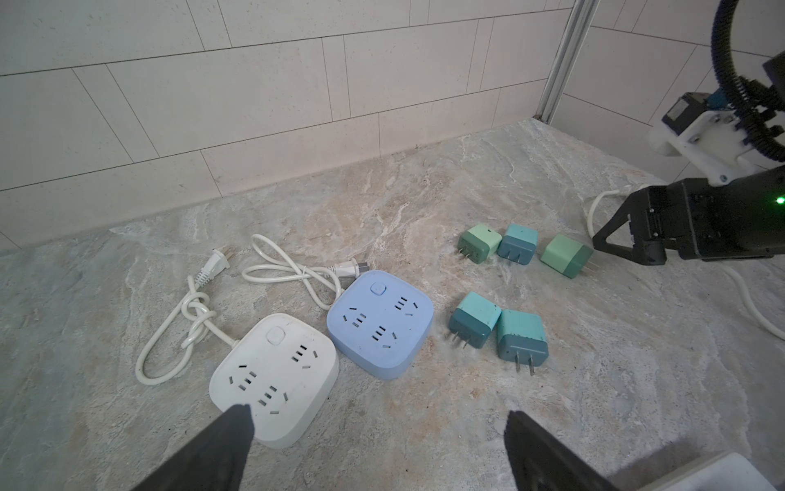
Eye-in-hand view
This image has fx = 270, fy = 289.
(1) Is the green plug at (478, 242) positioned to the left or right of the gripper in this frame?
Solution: right
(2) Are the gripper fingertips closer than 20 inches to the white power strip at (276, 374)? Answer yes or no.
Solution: yes
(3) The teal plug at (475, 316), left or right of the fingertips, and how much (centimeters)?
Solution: right 10.5 centimeters
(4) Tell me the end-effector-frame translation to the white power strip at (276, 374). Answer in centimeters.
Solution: left 9.2 centimeters, down 11.2 centimeters, forward 12.2 centimeters
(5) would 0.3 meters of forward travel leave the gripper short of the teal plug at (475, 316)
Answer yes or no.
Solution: no
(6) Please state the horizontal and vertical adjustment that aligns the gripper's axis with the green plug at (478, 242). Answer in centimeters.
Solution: right 13.7 centimeters, down 5.6 centimeters
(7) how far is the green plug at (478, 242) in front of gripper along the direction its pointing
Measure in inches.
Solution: ~10.8 inches
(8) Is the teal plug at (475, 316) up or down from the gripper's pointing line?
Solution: down
